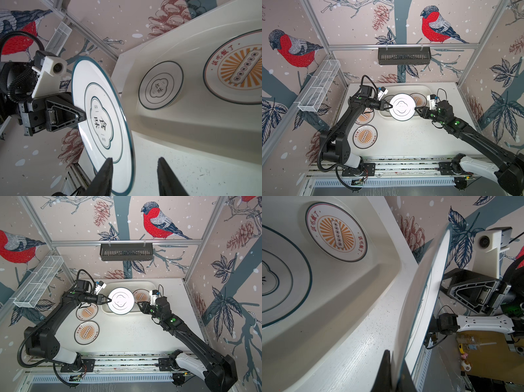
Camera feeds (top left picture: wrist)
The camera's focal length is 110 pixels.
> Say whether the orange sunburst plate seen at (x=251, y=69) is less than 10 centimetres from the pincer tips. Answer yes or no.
No.
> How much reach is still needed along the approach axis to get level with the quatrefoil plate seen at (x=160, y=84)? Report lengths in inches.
12.6
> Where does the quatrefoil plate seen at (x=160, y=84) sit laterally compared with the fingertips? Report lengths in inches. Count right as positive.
+3.8
